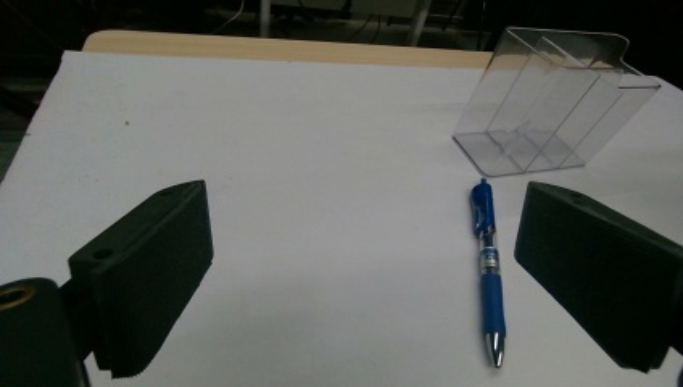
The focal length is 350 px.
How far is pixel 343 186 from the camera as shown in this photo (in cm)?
25.5

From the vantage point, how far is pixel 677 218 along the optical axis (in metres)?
0.306

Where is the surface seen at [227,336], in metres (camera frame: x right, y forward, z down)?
(-0.054, 0.169, 0.070)

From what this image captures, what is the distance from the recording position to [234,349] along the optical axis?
6.50 inches

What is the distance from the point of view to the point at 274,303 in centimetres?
18.4

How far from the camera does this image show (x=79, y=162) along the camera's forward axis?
0.738 feet

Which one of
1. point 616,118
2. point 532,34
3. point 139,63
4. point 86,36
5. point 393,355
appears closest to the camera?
point 393,355

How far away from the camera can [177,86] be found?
303 mm

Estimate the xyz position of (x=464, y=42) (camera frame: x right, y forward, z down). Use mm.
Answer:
(762, 2119, -917)

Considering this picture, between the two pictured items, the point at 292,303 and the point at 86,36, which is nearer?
the point at 292,303

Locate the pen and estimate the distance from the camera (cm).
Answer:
[487, 270], 21.5 cm

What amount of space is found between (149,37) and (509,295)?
0.437 meters

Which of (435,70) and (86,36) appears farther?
(86,36)

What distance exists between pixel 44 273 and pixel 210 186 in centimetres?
9.6

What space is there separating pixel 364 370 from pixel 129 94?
0.272m

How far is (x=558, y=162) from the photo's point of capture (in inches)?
12.27

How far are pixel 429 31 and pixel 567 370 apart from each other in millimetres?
2302

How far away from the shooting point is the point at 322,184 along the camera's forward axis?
252 millimetres
